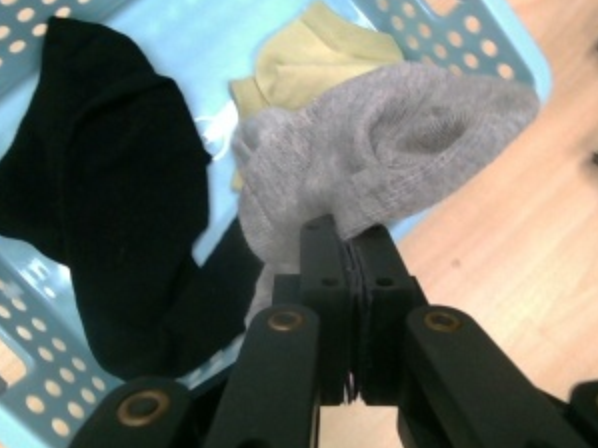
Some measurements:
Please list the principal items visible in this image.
Socks, a plastic basket, a gripper, a floor
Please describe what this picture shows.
A black gripper holds a grey sock over a light blue plastic basket containing black and pale yellow garments, with a light wood-toned floor beneath.
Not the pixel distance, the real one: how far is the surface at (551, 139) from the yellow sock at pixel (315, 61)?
7.1 inches.
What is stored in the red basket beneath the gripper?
The basket is light blue rather than red, and it contains black and pale yellow garments.
